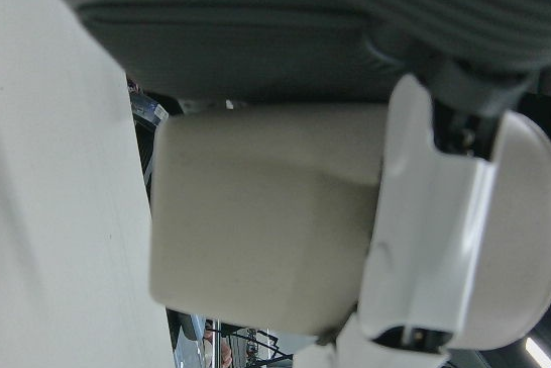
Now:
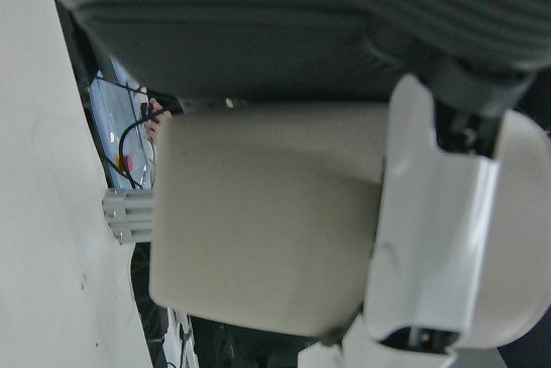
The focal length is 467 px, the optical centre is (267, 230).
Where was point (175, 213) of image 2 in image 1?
moved
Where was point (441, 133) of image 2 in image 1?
on the gripper
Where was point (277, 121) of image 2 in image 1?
moved
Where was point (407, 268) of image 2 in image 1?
moved
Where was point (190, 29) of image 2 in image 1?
on the gripper
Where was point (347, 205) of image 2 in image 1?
moved
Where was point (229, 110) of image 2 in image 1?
moved
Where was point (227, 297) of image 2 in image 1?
moved
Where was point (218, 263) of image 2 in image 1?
moved
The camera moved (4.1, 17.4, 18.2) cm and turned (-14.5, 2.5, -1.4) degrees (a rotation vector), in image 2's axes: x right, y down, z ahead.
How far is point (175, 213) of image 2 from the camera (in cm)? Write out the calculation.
Same point in image 1: it moved, so can't triangulate
Estimated depth ~ 10.1 cm
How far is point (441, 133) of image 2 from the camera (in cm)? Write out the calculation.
Same point in image 1: it moves with the camera, so can't triangulate
Estimated depth ~ 7.4 cm
